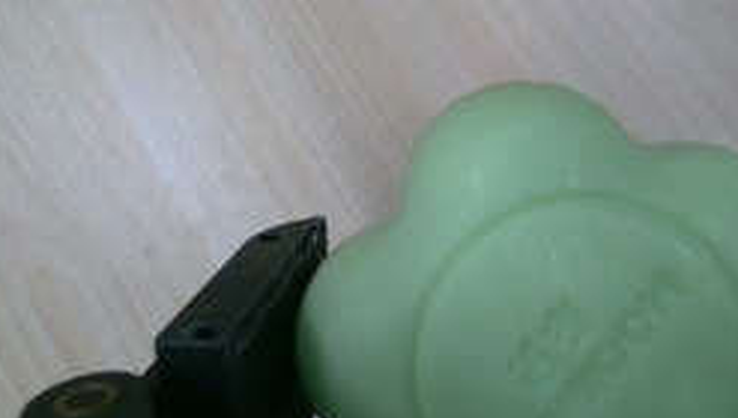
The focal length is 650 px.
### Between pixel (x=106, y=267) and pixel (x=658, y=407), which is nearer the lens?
pixel (x=658, y=407)

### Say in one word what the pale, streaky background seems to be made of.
Wood

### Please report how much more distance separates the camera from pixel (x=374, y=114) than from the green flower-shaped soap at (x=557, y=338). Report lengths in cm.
8.3 centimetres

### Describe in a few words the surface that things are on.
A light wood-grain surface

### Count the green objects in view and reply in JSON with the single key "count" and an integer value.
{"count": 1}

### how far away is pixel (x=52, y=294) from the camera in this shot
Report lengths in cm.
15.9 centimetres

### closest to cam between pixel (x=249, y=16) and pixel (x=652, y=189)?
pixel (x=652, y=189)

